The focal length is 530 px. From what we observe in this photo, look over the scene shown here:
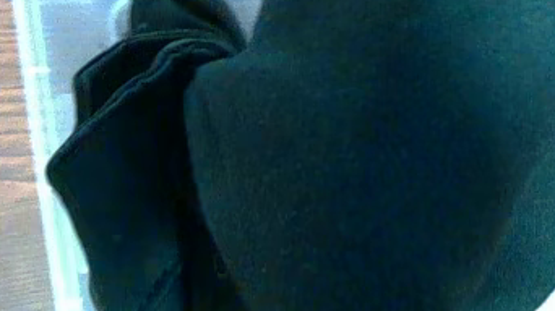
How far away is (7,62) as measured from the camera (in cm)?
37.2

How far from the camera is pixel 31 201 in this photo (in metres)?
0.372

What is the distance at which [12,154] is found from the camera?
0.371 meters

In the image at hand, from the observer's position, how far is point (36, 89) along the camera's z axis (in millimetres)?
252

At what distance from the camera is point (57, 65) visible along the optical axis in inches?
10.14

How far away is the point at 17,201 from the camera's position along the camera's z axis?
0.371 meters

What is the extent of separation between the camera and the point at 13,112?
14.62 inches
